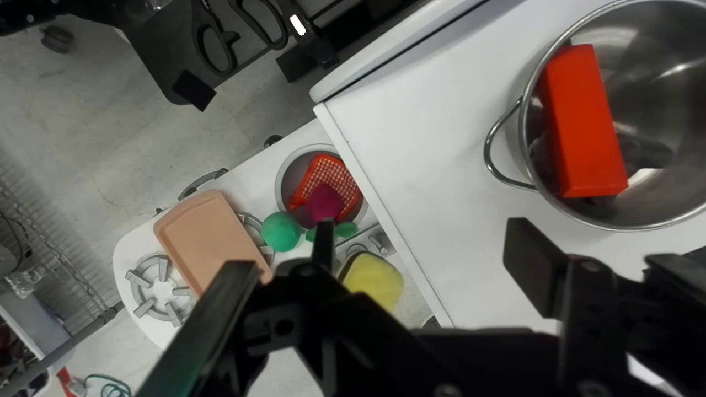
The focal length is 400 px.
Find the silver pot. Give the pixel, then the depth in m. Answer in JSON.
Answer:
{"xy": [661, 94], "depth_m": 0.243}

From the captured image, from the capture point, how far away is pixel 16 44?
1169mm

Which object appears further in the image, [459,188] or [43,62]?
[43,62]

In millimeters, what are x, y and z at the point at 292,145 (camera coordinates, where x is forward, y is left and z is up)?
(701, 103, 91)

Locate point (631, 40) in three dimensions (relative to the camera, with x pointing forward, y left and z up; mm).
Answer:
(232, -160, 91)

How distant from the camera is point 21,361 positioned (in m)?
1.16

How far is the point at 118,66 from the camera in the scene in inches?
45.15

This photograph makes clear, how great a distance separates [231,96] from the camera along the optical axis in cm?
111.3

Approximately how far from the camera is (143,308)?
0.80 metres

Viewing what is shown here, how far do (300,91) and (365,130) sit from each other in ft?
2.77

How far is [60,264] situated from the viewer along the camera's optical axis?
1.32 meters

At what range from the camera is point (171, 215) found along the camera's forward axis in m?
0.73

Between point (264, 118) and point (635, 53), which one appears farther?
point (264, 118)

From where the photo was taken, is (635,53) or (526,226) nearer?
(526,226)

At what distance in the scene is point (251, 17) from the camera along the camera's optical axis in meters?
0.40

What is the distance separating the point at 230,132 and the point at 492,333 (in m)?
1.14

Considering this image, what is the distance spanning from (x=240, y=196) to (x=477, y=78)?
54.4 centimetres

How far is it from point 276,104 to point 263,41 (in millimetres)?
722

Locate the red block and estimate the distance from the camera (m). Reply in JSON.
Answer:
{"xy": [586, 123], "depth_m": 0.233}
